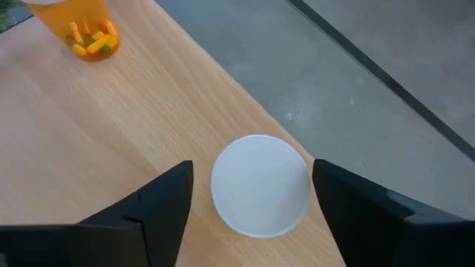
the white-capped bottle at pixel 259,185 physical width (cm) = 4.4
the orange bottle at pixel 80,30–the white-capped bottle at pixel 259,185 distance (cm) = 15.4
